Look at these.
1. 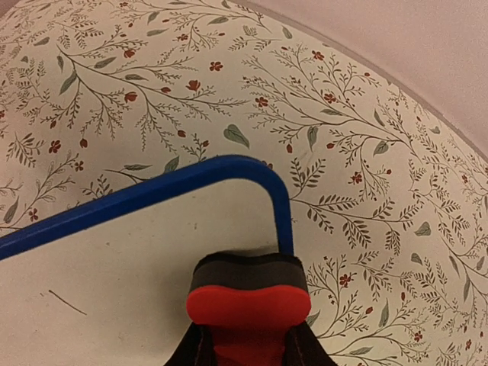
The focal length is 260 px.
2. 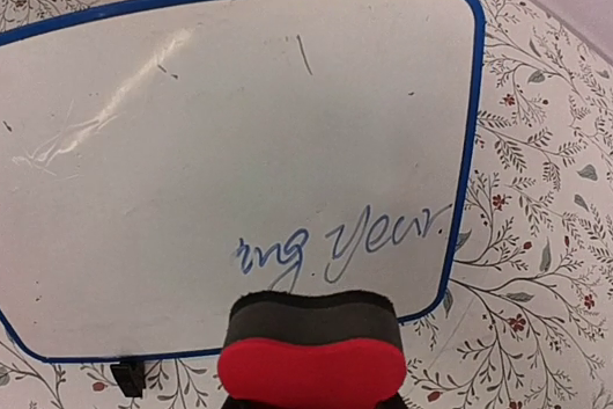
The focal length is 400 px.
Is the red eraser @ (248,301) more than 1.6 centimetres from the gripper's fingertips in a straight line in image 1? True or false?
True.
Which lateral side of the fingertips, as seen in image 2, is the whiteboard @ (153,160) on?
Left.
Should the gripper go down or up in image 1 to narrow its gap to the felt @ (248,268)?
Up.
